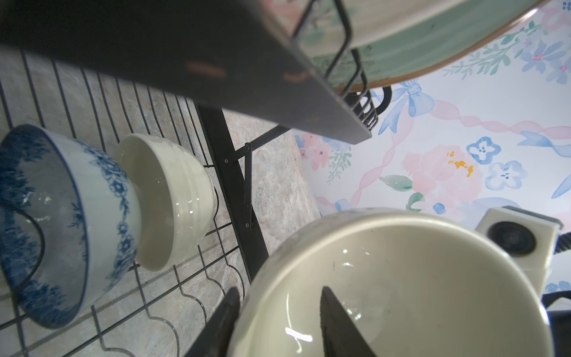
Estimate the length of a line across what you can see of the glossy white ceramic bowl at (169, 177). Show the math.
Real size: about 9.5 cm
Edge pixels: (157, 137), (182, 258)
Size in pixels = sqrt((182 - 157)^2 + (258 - 137)^2) = 124 px
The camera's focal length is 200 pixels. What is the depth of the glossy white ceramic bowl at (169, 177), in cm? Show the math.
Distance = focal length * real size / size in pixels = 200 * 9.5 / 124 = 15.3 cm
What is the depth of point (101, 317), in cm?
18.1
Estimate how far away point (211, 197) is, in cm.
17.6
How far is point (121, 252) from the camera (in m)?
0.12
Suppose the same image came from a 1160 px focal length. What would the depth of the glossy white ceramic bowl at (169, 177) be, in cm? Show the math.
Distance = focal length * real size / size in pixels = 1160 * 9.5 / 124 = 88.9 cm
